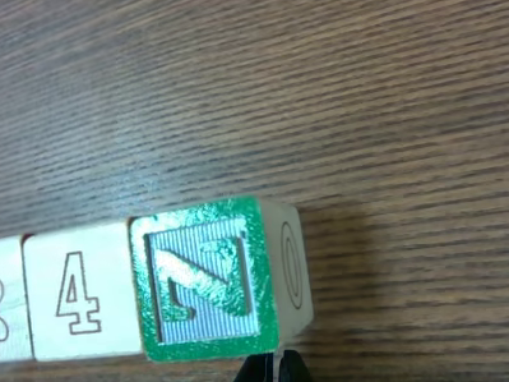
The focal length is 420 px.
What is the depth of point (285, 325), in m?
0.082
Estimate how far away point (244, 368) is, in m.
0.081
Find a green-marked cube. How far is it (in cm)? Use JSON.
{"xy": [218, 251], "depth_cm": 8.2}
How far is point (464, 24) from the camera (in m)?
0.098
